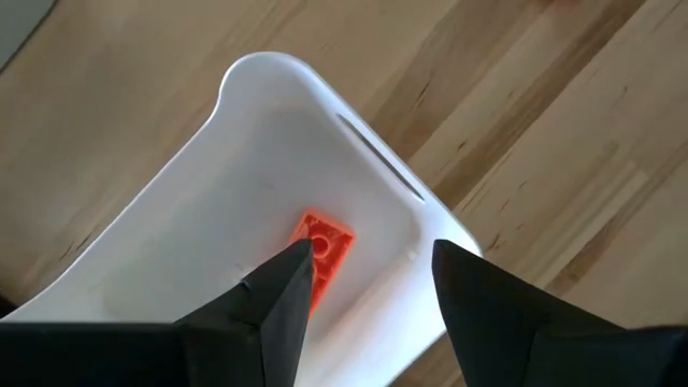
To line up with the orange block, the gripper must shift left.
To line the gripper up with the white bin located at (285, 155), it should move 4.8 centimetres to the left and 0.7 centimetres up.
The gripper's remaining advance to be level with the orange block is 9.3 centimetres.
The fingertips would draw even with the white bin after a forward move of 11.2 centimetres.
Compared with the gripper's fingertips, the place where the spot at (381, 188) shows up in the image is higher.
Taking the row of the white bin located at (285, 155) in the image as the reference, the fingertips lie below it.
